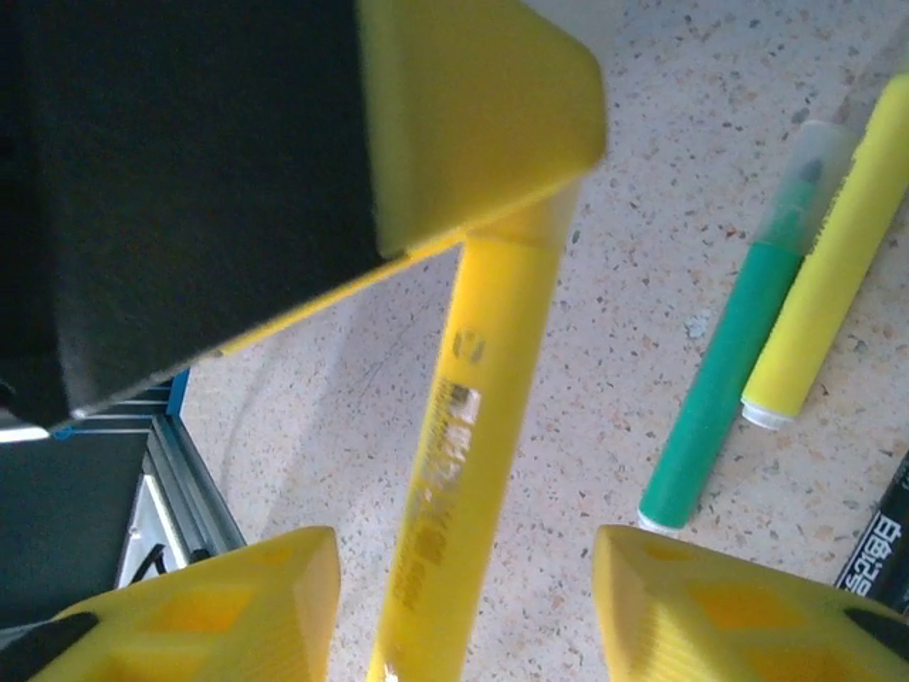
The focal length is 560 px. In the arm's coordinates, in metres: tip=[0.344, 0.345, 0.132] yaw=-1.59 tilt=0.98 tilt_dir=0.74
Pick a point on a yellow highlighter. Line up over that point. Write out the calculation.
Yellow highlighter: at (825, 287)
Spot straight below the gripper: (464, 553)
Offset right in the image ≈ 0.035 m
Offset up in the image ≈ 0.060 m
Image right, in the arm's axes = (cos(yaw), sin(yaw)) = (cos(-1.59), sin(-1.59)) = (-0.019, -1.000)
Image up, in the arm's axes = (-sin(yaw), cos(yaw)) = (1.000, -0.019)
Move = offset right × image right + offset up × image up = 0.035 × (-0.019, -1.000) + 0.060 × (1.000, -0.019) = (0.059, -0.036) m
Goal = tip + move = (0.344, 0.345) + (0.059, -0.036) = (0.403, 0.309) m
Distance to move = √(0.059² + (-0.036)²) = 0.069 m
Already lined up (within 0.02 m)? 0.069 ≥ 0.02, so no
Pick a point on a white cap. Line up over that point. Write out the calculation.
White cap: at (759, 415)
Spot straight below the gripper: (464, 553)
Offset right in the image ≈ 0.013 m
Offset up in the image ≈ 0.026 m
Image right, in the arm's axes = (cos(yaw), sin(yaw)) = (cos(-1.59), sin(-1.59)) = (-0.019, -1.000)
Image up, in the arm's axes = (-sin(yaw), cos(yaw)) = (1.000, -0.019)
Move = offset right × image right + offset up × image up = 0.013 × (-0.019, -1.000) + 0.026 × (1.000, -0.019) = (0.026, -0.013) m
Goal = tip + move = (0.344, 0.345) + (0.026, -0.013) = (0.370, 0.332) m
Distance to move = √(0.026² + (-0.013)²) = 0.029 m
Already lined up (within 0.02 m)? 0.029 ≥ 0.02, so no
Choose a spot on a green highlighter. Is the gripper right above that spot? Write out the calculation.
Green highlighter: at (818, 162)
Spot straight below the gripper: (464, 553)
Offset right in the image ≈ 0.036 m
Offset up in the image ≈ 0.099 m
Image right, in the arm's axes = (cos(yaw), sin(yaw)) = (cos(-1.59), sin(-1.59)) = (-0.019, -1.000)
Image up, in the arm's axes = (-sin(yaw), cos(yaw)) = (1.000, -0.019)
Move = offset right × image right + offset up × image up = 0.036 × (-0.019, -1.000) + 0.099 × (1.000, -0.019) = (0.098, -0.038) m
Goal = tip + move = (0.344, 0.345) + (0.098, -0.038) = (0.442, 0.307) m
Distance to move = √(0.098² + (-0.038)²) = 0.105 m
Lined up (within 0.02 m)? 0.105 ≥ 0.02, so no
